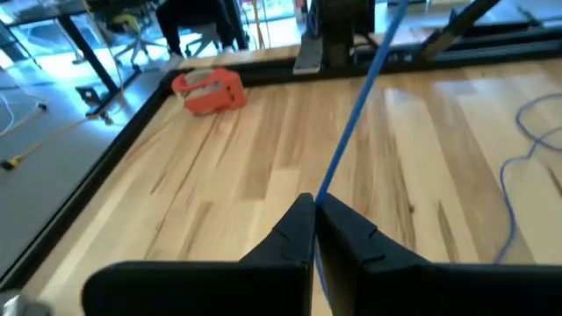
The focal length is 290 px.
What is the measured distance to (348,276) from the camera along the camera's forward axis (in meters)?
0.066

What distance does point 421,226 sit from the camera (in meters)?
0.285

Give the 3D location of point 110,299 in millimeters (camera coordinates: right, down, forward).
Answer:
(-22, 18, 37)

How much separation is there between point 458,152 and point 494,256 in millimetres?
136

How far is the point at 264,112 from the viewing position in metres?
0.486

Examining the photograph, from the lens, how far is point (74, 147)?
2.139 m

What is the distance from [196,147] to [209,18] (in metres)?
1.910

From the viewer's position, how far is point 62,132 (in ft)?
7.651

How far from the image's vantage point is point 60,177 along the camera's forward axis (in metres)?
1.888

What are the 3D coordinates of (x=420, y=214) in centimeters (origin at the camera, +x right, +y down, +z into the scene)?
(14.3, 5.6, 29.5)

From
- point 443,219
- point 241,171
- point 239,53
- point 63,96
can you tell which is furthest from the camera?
point 63,96

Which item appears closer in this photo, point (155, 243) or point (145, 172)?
point (155, 243)

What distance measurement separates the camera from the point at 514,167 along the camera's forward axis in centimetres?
31.4

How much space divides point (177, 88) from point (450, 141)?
433 mm

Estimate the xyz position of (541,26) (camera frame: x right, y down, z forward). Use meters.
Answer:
(0.435, -0.226, 0.476)

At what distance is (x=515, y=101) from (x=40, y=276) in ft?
2.123

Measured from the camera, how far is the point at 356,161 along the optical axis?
1.203 feet

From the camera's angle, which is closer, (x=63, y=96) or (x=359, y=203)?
(x=359, y=203)

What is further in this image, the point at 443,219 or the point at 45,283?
the point at 45,283

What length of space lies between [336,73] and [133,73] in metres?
3.051

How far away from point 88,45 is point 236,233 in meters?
2.835

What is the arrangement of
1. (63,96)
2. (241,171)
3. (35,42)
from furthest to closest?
(35,42) → (63,96) → (241,171)

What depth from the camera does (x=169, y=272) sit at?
0.115 ft
